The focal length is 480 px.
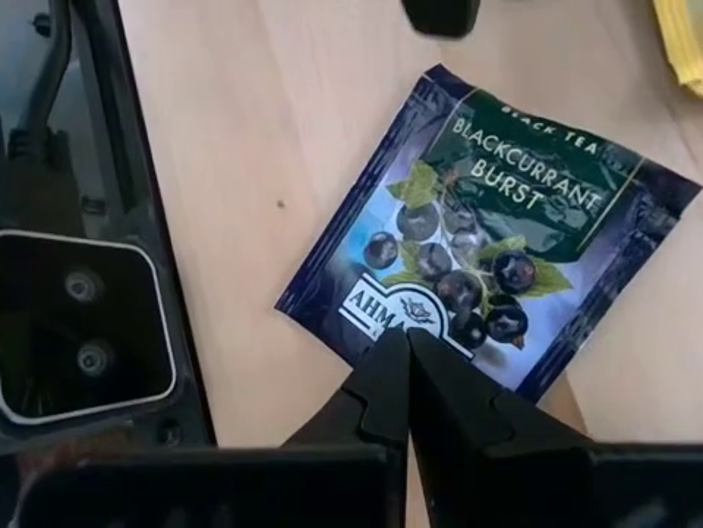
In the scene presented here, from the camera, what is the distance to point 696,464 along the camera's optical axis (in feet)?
0.110

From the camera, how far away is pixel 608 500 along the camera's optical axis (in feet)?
0.114

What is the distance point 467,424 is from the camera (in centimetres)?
6.4

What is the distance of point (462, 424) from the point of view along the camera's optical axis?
0.065 metres

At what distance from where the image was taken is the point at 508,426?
0.063 meters

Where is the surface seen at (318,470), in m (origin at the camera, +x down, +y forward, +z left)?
(0.015, 0.034, 0.002)

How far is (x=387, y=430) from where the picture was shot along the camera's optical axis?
6.1 centimetres

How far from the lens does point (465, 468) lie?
0.211ft

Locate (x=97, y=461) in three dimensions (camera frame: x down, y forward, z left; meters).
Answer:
(0.014, 0.035, 0.018)

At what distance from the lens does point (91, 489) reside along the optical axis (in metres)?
0.035

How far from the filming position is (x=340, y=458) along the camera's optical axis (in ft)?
0.114
